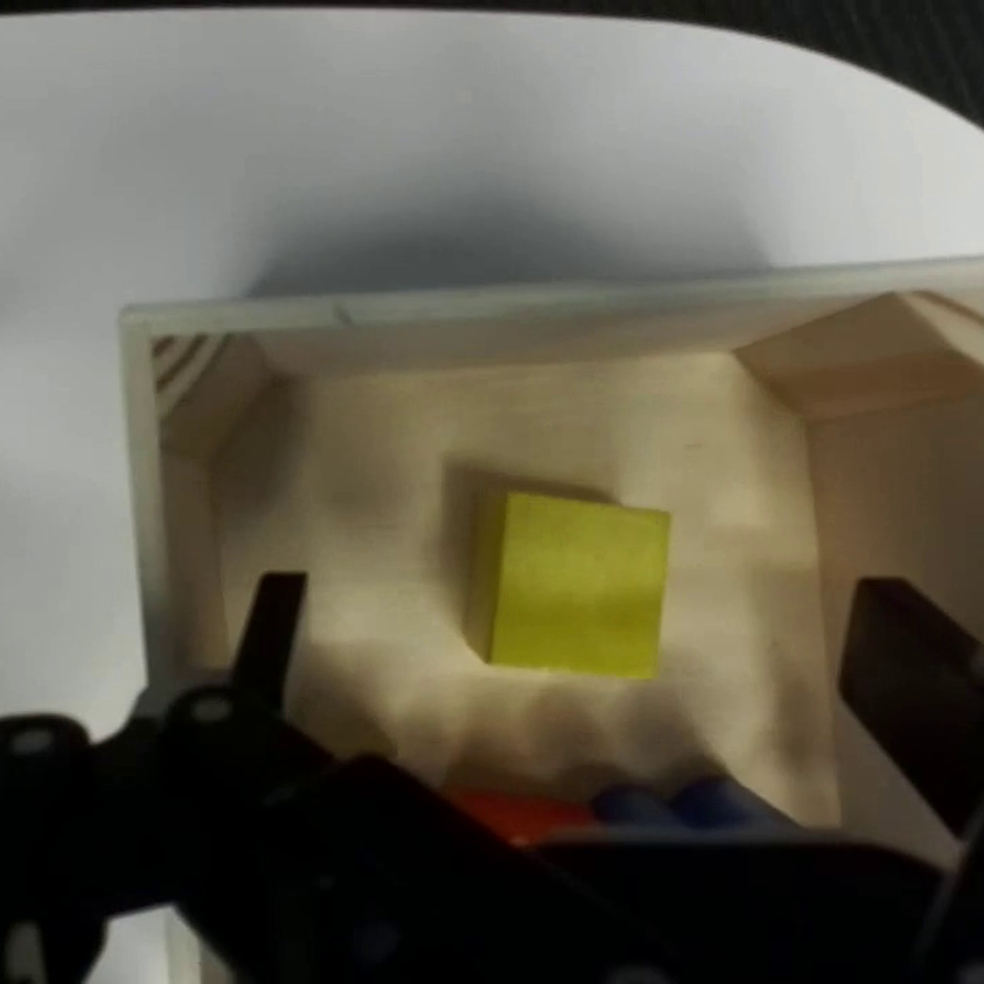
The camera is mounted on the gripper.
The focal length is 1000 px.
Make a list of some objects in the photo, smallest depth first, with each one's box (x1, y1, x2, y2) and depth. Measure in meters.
yellow cube: [466, 492, 670, 678]; 0.175 m
blue object: [667, 776, 798, 830]; 0.193 m
blue object: [589, 784, 689, 830]; 0.195 m

